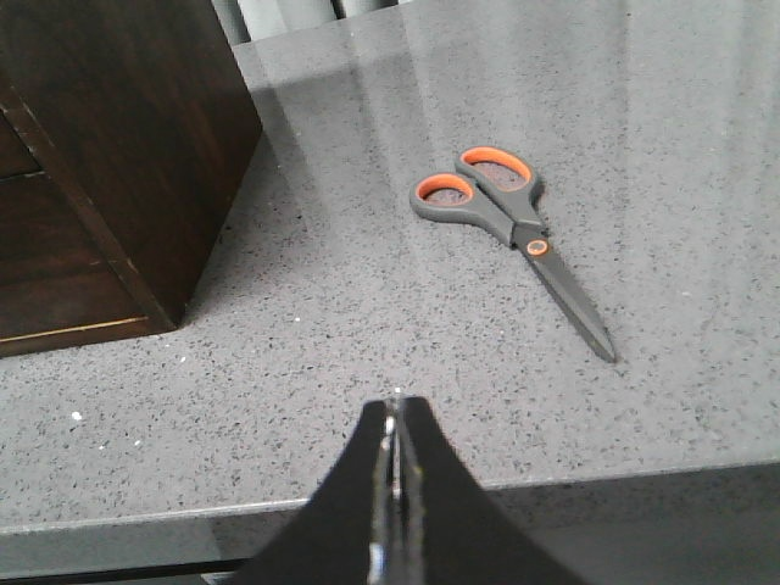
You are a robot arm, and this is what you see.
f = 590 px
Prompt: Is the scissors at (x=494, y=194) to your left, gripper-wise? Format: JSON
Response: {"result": false}

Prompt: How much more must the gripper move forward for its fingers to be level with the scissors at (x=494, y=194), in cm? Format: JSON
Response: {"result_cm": 27}

